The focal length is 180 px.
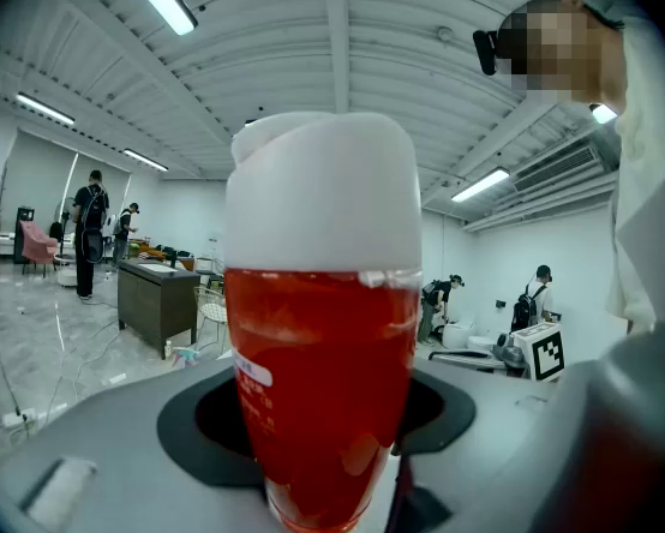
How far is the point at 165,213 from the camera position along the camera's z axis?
147.29 inches

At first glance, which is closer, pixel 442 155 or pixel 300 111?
pixel 300 111

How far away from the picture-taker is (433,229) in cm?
375.8

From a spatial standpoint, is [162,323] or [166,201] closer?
[162,323]

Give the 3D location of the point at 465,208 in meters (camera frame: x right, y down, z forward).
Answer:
(2.864, -1.249, 3.395)

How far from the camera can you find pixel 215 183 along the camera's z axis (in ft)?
12.598

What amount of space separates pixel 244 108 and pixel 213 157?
1.937m

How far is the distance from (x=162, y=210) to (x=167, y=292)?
4.670 meters

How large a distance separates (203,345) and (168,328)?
50.2 cm

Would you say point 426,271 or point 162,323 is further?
point 426,271

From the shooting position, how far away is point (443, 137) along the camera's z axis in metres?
1.750

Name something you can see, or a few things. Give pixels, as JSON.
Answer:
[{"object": "bottle", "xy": [321, 375]}]

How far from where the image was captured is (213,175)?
12.055 feet

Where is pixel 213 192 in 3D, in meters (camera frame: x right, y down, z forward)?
(-2.969, -1.890, 3.831)

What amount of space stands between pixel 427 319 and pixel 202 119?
4.419 metres

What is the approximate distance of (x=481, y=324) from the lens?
2.977 meters

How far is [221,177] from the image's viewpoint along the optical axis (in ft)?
12.079

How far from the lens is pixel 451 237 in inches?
146.47
